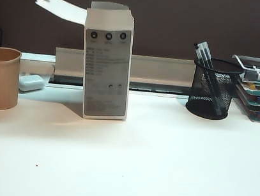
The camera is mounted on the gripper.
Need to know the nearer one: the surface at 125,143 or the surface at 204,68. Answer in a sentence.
The surface at 125,143 is in front.

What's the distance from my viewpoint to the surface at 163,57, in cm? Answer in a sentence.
It's about 75.1 cm away.

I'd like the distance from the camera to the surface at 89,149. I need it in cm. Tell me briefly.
Close to 44.1 cm.

